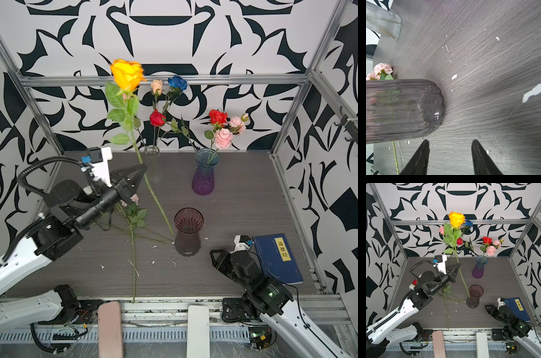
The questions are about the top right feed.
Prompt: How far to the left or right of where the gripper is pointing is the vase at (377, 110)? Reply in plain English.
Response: Centering the tool tip on the vase at (377, 110) calls for a sideways translation of 9.7 cm left.

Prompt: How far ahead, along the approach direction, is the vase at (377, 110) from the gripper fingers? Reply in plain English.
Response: The axial distance from the jaws to the vase at (377, 110) is 4.3 cm.

